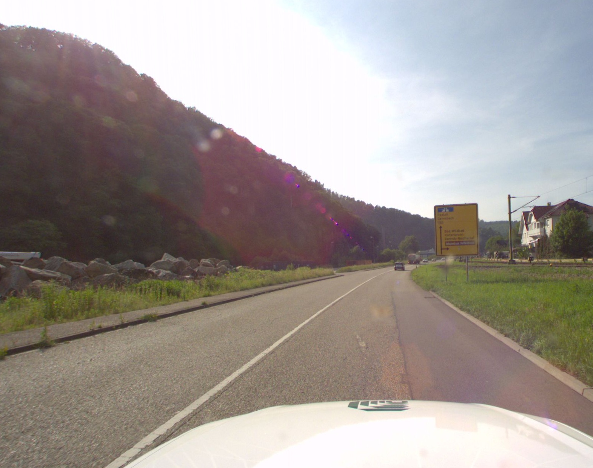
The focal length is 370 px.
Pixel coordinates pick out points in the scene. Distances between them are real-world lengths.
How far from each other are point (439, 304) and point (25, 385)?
37.4 ft

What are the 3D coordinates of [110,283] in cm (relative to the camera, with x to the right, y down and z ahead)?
(-663, 189, 1527)

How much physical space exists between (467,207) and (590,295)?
12567 mm

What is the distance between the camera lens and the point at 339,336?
7.71 m

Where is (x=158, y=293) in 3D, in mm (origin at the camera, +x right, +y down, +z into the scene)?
(-5011, 2314, 15269)

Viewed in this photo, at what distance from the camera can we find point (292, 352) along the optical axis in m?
6.40

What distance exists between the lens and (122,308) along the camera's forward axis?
12.6 meters

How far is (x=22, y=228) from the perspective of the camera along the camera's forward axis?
3259 inches

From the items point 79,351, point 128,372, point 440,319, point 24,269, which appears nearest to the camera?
point 128,372

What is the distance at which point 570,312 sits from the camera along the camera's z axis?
5862mm

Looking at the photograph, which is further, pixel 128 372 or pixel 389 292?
pixel 389 292

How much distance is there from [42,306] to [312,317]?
7269 millimetres

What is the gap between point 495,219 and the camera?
743 inches

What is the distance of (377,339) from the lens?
7.17 meters

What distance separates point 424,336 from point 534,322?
220 centimetres

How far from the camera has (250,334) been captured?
8330 millimetres

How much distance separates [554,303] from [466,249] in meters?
11.8

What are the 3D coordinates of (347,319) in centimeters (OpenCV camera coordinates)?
(148, 236, 1005)

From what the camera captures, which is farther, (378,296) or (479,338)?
(378,296)

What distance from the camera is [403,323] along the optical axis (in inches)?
355

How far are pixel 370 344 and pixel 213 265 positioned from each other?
71.2ft

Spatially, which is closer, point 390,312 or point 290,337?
point 290,337

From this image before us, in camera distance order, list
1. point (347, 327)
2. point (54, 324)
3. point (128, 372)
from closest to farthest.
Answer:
point (128, 372), point (347, 327), point (54, 324)
